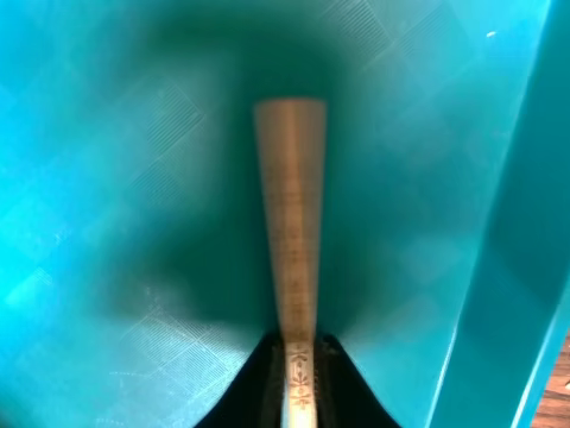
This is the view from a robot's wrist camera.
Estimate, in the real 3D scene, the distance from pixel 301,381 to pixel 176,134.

approx. 6.3 cm

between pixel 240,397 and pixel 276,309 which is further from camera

pixel 276,309

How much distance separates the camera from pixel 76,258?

approx. 8.9 cm

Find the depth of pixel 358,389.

approx. 6.5 cm

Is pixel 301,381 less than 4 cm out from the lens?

no

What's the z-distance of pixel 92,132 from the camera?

approx. 8.0 cm

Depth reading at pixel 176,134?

approx. 8.0 cm

